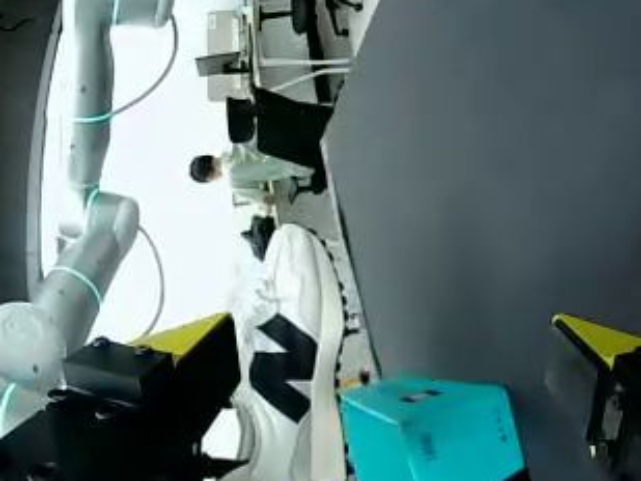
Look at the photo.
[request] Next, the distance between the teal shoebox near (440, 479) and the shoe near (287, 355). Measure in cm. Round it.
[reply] 28 centimeters.
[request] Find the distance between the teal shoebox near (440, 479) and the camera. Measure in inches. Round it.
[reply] 19 inches.
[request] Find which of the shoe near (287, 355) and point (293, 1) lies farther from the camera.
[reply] Point (293, 1).
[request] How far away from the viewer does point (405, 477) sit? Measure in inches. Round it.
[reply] 34 inches.
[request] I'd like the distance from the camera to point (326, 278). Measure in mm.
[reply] 436 millimeters.
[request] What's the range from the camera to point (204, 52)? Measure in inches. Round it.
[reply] 146 inches.
